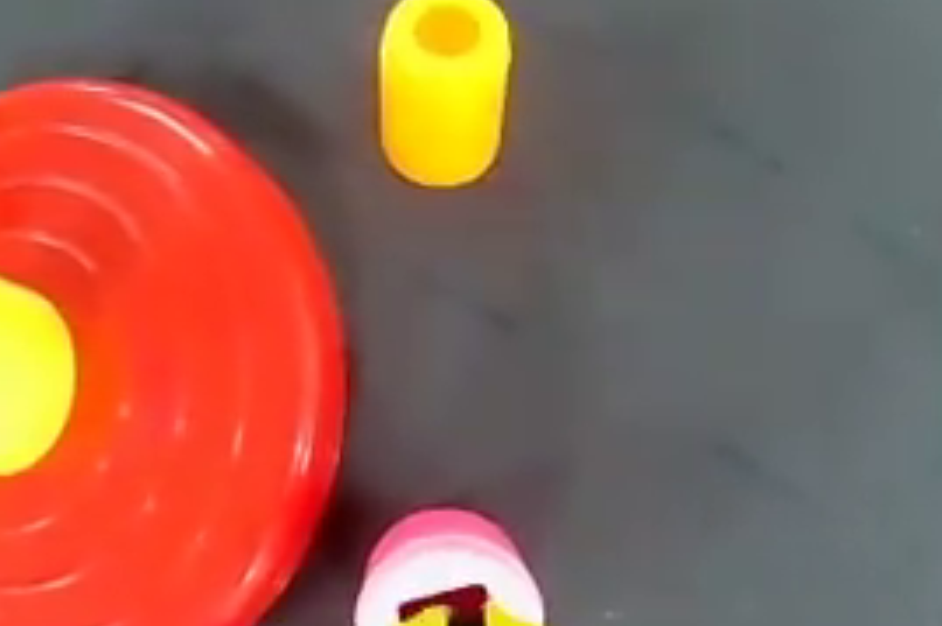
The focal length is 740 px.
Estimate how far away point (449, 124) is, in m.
0.165
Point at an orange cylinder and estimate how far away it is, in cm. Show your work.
Position in the image: (442, 92)
Opposite edges: (379, 85), (506, 85)
Apparent span = 506 - 379 = 127 px
Physical span ≈ 2.8 cm
Distance from the camera = focal length × physical span / apparent span = 740 × 2.8 / 127 = 16.3 cm
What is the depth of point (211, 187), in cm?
16.6
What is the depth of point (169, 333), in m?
0.159
